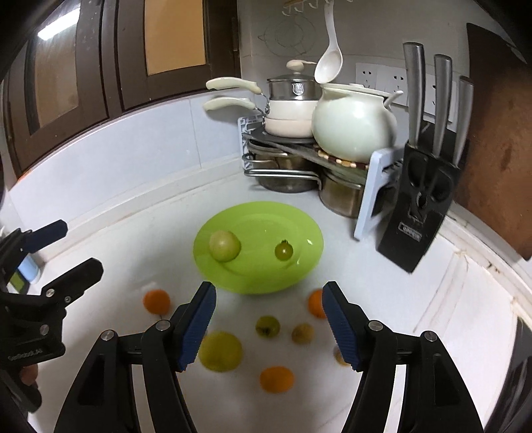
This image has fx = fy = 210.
Width-wise, the green plate located at 259,224 comes in at 215 mm.
The scene depth at the green plate located at 259,224 is 395 mm.
The depth of the orange located at 156,301 is 236 mm.
The actual distance between the green plate located at 259,224 and the orange located at 156,301 is close to 234 mm.
